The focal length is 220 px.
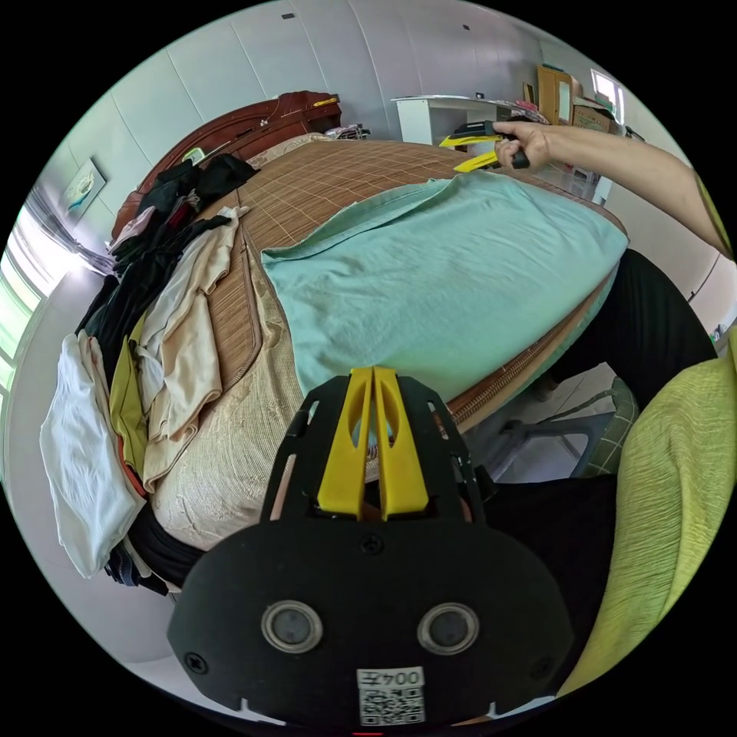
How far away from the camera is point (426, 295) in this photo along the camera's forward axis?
26.9cm

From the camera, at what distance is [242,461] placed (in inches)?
8.98

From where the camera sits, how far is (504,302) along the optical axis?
24.6 cm

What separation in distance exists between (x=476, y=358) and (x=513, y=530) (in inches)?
7.78

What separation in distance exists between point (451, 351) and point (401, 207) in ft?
1.410

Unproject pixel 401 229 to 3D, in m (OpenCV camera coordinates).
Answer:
(0.062, -0.307, 0.390)

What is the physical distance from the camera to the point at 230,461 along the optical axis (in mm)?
230

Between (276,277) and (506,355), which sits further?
(276,277)

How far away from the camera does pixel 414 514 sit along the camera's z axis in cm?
6.0

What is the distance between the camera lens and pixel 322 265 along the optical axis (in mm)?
371

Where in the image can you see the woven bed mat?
[322,180]

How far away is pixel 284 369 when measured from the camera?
0.292 m

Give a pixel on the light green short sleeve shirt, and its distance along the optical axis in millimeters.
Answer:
[453,269], 291 millimeters

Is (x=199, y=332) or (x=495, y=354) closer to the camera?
(x=495, y=354)

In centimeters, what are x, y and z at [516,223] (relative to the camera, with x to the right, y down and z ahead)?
(30.6, -32.3, 32.6)

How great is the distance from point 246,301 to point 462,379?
1.495 ft

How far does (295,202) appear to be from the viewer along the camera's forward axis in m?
0.619

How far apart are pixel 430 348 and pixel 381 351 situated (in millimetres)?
54

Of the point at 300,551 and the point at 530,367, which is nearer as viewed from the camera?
the point at 300,551
